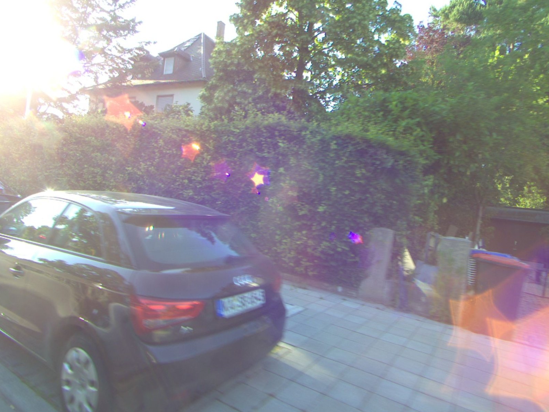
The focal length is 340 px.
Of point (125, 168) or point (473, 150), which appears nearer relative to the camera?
point (473, 150)

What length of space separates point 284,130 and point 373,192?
2.12m

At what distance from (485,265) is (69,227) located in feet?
16.1

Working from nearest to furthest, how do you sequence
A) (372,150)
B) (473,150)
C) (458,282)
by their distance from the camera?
(458,282)
(372,150)
(473,150)

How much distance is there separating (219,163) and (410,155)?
3.77 m

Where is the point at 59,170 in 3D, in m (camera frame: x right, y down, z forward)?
(-6.60, -1.04, 10.80)

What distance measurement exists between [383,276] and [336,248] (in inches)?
34.7

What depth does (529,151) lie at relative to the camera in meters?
7.40

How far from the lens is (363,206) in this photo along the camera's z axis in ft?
18.1

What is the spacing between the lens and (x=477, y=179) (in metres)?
7.89

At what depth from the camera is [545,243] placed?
1845cm

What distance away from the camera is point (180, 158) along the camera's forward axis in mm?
7816

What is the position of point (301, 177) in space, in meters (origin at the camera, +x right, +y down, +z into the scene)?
(0.48, -0.49, 6.03)

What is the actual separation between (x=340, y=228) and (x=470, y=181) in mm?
4304

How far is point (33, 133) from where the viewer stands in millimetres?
12075

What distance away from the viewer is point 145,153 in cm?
855

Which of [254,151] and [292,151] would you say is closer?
[292,151]

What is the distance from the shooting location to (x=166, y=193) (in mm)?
8135

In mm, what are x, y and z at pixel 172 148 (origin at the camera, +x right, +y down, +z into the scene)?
(-2343, -1275, 7954)

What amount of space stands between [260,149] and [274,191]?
88 cm

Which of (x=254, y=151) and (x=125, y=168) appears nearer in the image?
(x=254, y=151)

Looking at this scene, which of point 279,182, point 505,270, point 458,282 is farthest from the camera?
point 279,182

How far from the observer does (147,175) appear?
839cm
